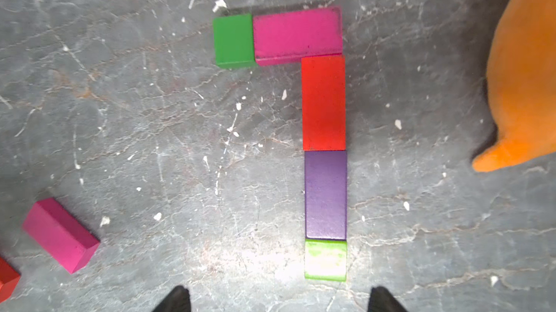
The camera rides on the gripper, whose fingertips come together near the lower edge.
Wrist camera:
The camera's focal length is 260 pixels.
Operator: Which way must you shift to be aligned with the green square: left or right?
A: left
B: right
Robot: A
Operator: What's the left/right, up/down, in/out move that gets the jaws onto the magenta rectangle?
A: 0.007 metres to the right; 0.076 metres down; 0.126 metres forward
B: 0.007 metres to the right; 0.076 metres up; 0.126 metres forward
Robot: B
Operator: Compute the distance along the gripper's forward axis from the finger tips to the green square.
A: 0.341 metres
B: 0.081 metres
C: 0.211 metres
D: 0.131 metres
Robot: D
